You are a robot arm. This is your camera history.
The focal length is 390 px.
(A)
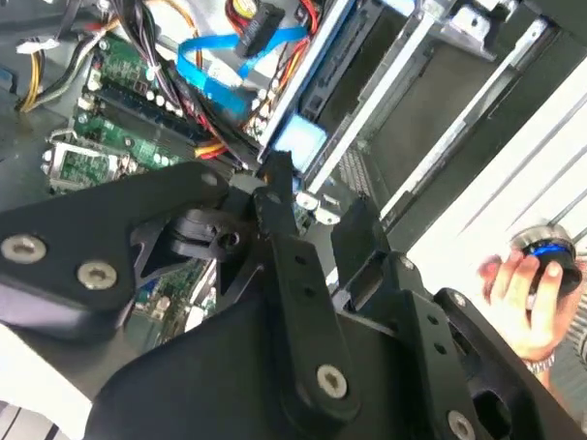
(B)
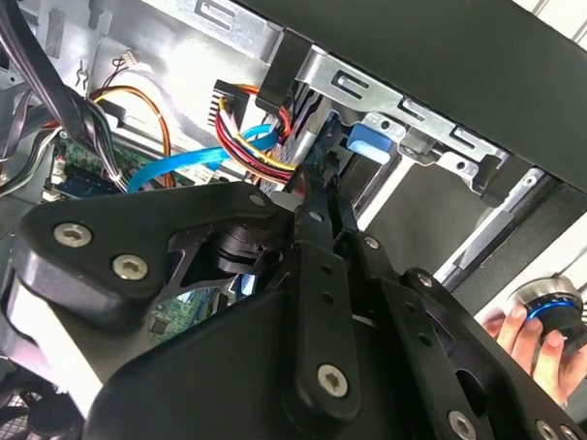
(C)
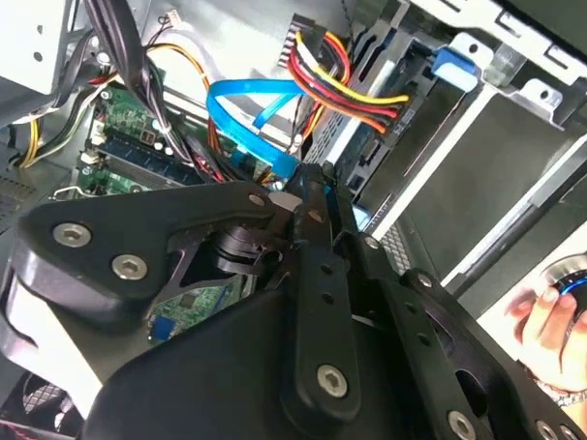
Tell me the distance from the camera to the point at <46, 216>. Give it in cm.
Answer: 7.0cm
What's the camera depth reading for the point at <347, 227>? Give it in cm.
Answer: 13.1cm
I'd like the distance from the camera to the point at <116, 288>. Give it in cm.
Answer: 6.5cm
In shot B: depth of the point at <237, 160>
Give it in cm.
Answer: 16.1cm
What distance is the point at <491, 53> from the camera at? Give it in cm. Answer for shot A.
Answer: 17.4cm
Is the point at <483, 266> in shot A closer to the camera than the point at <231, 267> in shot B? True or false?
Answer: false
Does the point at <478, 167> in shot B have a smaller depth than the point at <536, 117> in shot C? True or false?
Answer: true
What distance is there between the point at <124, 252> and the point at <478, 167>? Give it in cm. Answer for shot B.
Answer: 13.3cm
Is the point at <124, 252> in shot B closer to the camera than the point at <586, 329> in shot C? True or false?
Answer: true
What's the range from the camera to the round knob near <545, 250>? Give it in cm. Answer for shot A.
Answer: 39.9cm
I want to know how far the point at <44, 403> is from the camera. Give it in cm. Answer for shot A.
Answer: 6.3cm
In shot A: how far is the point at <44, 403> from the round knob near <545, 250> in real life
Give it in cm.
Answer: 45.4cm
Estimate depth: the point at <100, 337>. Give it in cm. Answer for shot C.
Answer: 6.6cm
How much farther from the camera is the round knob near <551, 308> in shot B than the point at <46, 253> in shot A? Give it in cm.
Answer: 31.6cm
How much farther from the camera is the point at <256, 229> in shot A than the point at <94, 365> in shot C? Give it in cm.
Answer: 4.3cm
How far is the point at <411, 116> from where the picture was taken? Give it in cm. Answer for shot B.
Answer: 13.0cm
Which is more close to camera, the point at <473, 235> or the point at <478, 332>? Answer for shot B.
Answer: the point at <478, 332>
